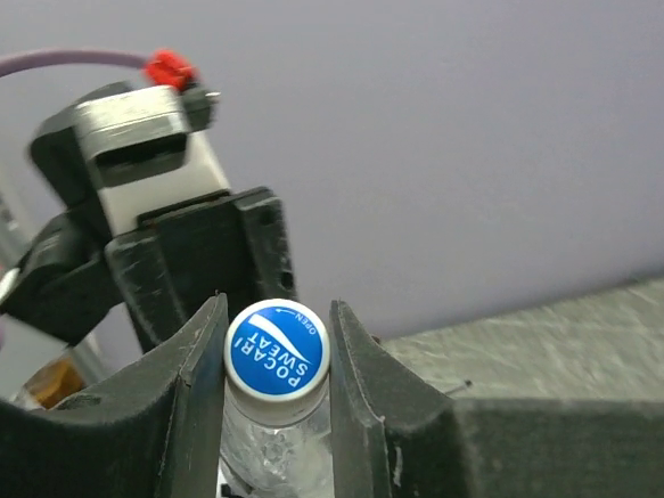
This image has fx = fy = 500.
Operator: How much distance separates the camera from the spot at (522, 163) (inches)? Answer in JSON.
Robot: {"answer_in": 27.3}
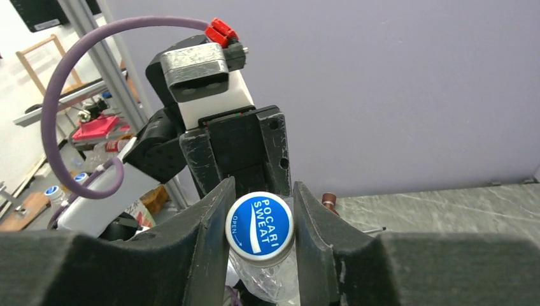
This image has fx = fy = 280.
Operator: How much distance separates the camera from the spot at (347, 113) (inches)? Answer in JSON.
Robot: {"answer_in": 25.7}
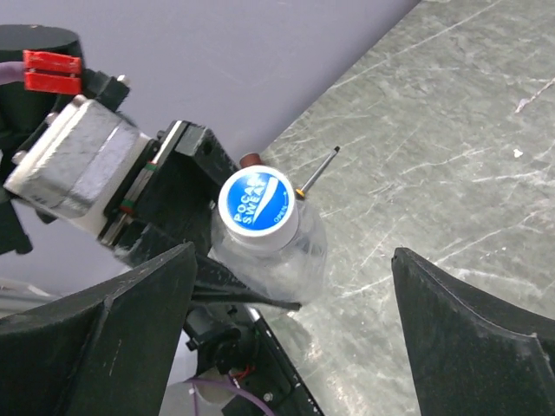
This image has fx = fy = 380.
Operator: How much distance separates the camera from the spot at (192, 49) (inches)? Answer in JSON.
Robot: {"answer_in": 21.3}
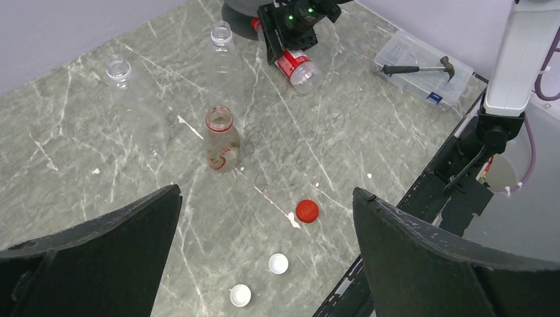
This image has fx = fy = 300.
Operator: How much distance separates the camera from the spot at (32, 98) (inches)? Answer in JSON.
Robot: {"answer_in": 22.9}
